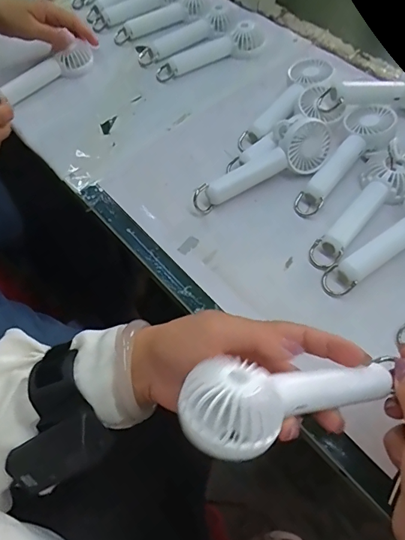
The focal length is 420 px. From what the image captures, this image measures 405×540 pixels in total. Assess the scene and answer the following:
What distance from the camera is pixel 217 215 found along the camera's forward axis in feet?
1.497

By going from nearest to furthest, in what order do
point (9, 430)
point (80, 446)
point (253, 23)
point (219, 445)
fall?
point (219, 445)
point (80, 446)
point (9, 430)
point (253, 23)

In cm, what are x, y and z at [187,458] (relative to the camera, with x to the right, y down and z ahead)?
(-2.4, 29.7, 66.3)

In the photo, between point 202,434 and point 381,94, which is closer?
point 202,434

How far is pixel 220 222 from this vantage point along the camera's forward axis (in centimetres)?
45.3

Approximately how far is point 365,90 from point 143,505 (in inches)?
25.55

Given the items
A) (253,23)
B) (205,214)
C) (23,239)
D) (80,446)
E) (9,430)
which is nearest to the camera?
(80,446)

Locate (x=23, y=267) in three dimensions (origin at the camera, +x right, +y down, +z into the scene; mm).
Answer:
(-330, -4, 777)

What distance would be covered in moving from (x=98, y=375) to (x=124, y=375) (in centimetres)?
1.8

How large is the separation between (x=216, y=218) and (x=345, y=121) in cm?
19.7

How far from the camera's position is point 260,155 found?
0.467m

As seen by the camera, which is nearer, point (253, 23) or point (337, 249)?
point (337, 249)

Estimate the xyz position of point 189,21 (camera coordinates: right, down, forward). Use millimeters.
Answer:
(-20, -380, 645)

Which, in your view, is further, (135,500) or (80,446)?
(135,500)

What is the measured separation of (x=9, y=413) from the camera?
0.293 meters

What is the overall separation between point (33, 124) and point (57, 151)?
6.8 cm

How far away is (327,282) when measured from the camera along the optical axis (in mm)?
404

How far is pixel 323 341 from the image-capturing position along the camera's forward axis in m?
0.286

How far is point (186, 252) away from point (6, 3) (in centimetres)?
38.9

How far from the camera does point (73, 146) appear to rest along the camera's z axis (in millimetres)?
523

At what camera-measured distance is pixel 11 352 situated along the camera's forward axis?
0.316 m

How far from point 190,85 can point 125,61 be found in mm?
117

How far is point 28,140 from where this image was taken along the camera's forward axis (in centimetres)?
53.9
